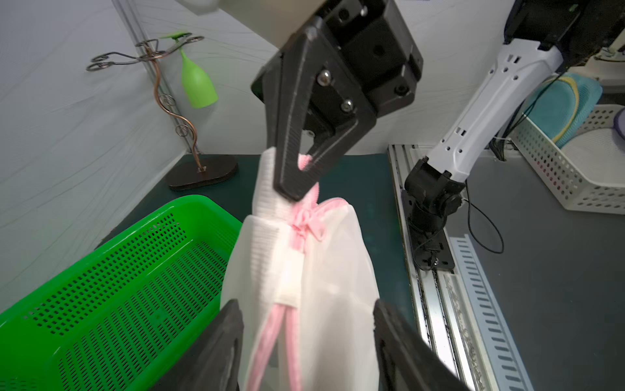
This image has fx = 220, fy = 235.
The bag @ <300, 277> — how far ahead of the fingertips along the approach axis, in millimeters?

The bag @ <300, 277> is 13 mm ahead.

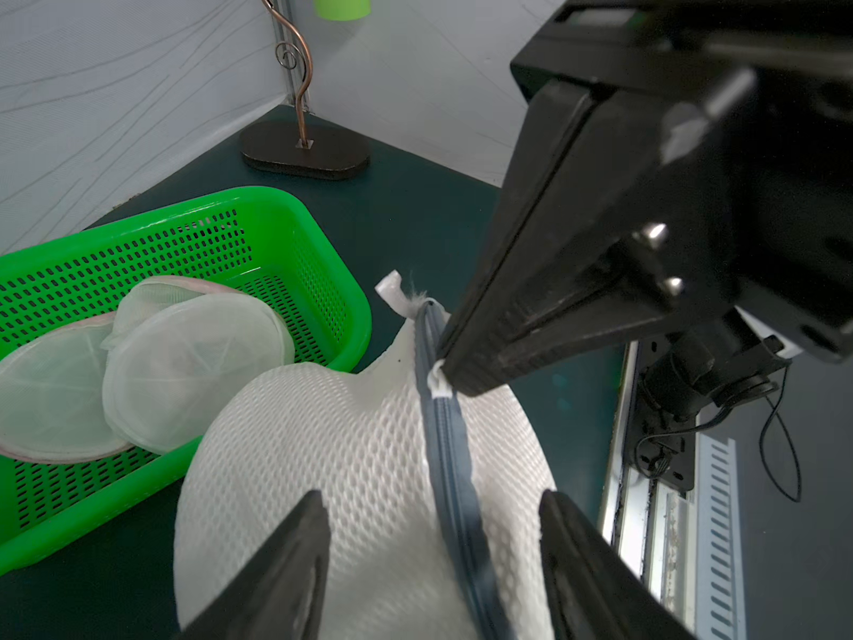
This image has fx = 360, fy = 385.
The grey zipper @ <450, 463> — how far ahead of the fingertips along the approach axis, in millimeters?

The grey zipper @ <450, 463> is 9 mm ahead.

